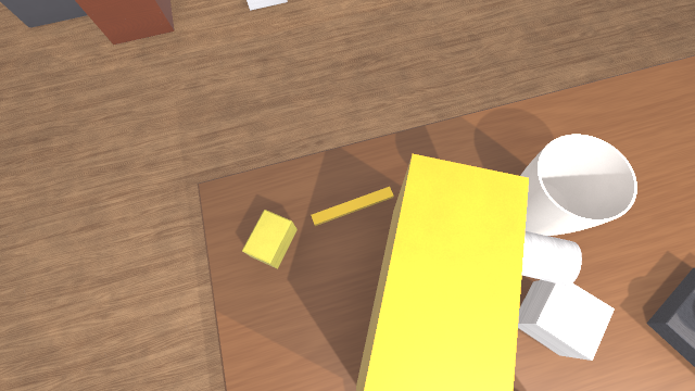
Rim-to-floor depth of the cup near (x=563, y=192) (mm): 63mm
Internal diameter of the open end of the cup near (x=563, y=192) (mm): 59mm
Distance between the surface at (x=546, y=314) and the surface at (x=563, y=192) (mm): 112mm
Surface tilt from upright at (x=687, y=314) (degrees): 90 deg
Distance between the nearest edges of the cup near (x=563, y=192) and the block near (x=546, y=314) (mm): 32mm
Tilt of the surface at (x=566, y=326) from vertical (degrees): 90 deg
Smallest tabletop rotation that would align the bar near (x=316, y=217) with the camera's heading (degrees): 73 deg
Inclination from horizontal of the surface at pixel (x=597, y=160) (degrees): 87 deg
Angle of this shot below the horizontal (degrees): 70 deg
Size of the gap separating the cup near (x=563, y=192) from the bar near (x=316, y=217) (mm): 93mm
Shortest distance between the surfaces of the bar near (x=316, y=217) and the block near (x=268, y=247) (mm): 15mm
